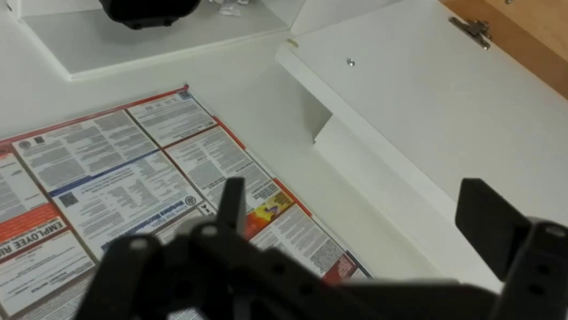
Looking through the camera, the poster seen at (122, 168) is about 579 mm away.
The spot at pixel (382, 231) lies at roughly 732 mm from the camera.
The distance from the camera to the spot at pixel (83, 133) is 588 mm.
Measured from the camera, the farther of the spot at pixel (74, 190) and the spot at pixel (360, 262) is the spot at pixel (360, 262).
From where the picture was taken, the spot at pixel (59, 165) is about 540 mm away.
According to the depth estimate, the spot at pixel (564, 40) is 838 mm from the camera.
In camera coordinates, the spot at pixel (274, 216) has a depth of 645 mm.
